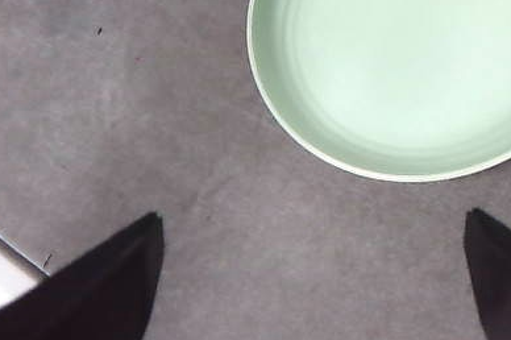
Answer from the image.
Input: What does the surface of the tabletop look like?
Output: Mottled, with a few small dark marks
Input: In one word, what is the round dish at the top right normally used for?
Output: Eating
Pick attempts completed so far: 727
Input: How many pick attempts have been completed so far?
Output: 727 pick attempts
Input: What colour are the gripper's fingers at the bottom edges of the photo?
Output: The gripper's fingers are black.
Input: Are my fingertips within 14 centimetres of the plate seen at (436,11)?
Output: no
